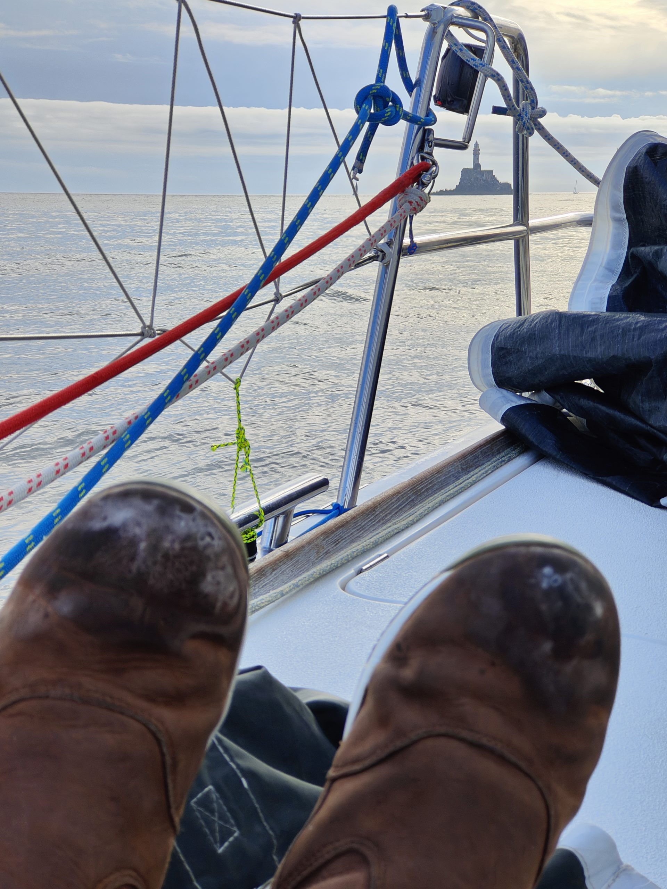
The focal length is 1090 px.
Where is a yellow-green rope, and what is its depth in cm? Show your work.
Location: (245, 466)
Edge pixels: (234, 382), (252, 542)
Span in the image = √((252 - 234)² + (542 - 382)²) = 161 px
Actual span ≈ 16.0 cm
Depth = focal length · actual span / span in the image = 1090 · 16.0 / 161 = 108.3 cm
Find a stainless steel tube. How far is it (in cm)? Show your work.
Location: (388, 271)
Edge pixels: (345, 506), (437, 8)
Span in the image = √((437 - 345)² + (506 - 8)²) = 506 px
Actual span ≈ 56.0 cm
Depth = focal length · actual span / span in the image = 1090 · 56.0 / 506 = 120.6 cm
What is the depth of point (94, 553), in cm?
69.0
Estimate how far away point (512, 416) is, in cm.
132.7
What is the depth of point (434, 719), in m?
0.702
